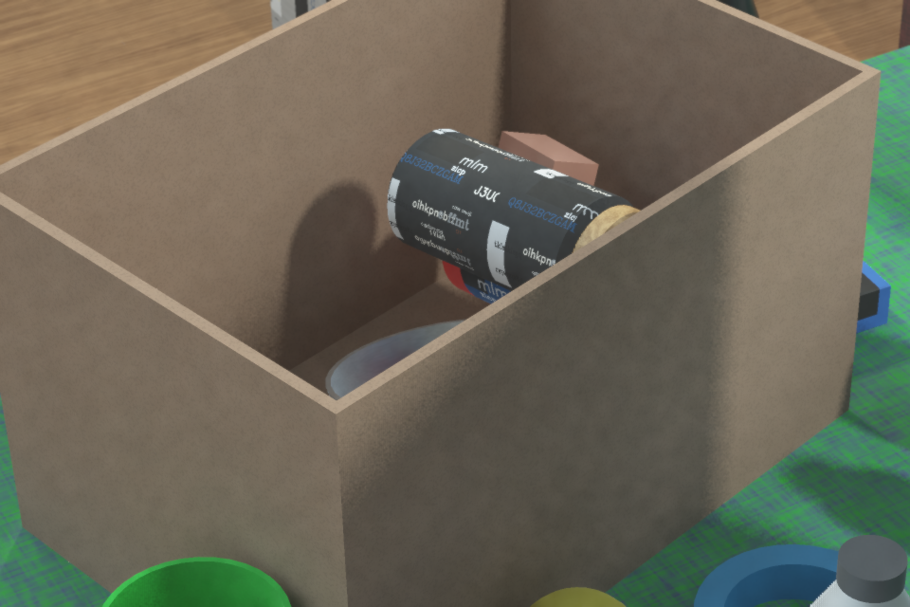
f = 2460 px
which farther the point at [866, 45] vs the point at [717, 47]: The point at [866, 45]
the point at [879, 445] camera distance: 1.35 m
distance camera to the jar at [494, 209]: 1.25 m
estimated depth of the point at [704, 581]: 1.23 m
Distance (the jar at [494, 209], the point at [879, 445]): 0.27 m
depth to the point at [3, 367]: 1.24 m
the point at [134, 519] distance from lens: 1.21 m
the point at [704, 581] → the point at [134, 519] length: 0.29 m
